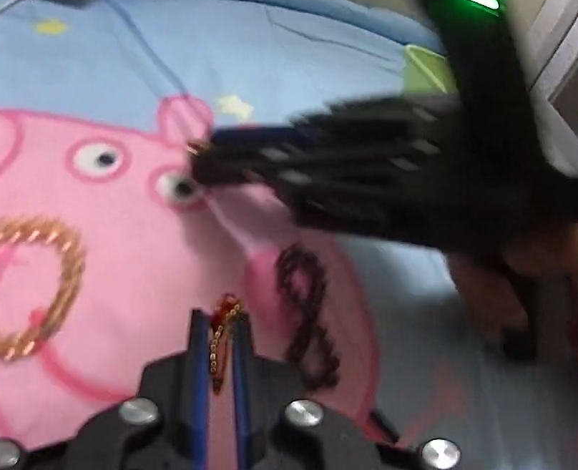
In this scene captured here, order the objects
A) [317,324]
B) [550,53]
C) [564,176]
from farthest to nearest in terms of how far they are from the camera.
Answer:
1. [550,53]
2. [317,324]
3. [564,176]

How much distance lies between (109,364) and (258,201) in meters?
0.118

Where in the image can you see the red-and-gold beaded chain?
(222, 336)

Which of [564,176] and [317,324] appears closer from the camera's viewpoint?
[564,176]

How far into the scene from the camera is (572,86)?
638 mm

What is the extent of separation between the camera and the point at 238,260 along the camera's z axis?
19.9 centimetres

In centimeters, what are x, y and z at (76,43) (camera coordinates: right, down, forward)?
(-14.5, -13.6, 26.3)

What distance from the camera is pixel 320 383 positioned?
0.173m

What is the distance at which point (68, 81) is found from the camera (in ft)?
0.762

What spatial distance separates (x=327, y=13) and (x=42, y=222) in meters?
0.392

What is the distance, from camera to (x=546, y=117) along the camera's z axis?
0.401 ft

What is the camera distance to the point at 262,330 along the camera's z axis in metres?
0.181

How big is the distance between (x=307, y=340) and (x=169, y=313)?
0.193 feet

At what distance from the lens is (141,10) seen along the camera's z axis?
0.326 m

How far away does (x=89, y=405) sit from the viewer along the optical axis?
0.428ft

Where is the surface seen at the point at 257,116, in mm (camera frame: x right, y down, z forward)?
(-20, -78, 281)

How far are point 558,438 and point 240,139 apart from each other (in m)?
0.252

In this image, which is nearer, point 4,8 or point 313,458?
point 313,458
